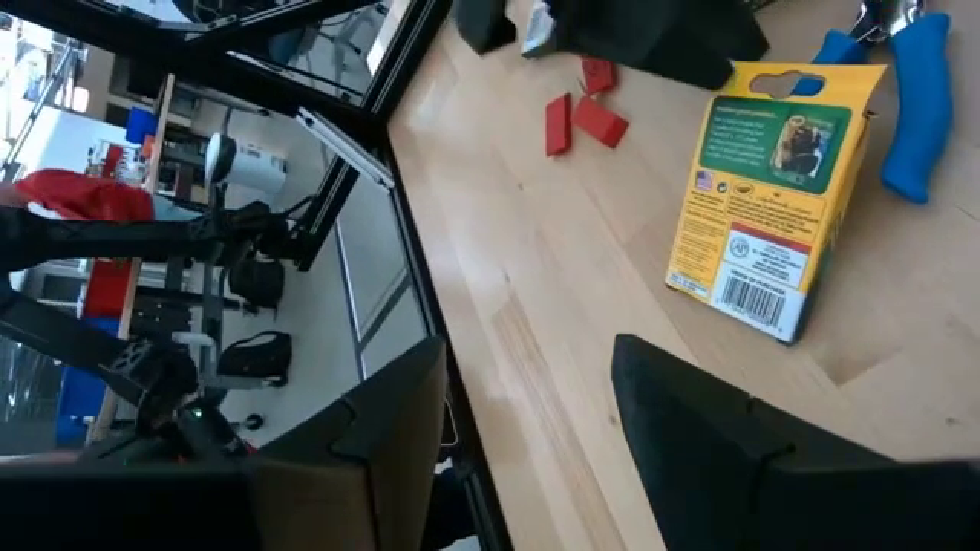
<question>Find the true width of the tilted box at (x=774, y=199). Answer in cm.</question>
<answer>7.2 centimeters</answer>
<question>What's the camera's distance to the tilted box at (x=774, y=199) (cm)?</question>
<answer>21.7 centimeters</answer>
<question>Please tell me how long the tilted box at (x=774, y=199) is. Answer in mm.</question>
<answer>114 millimeters</answer>
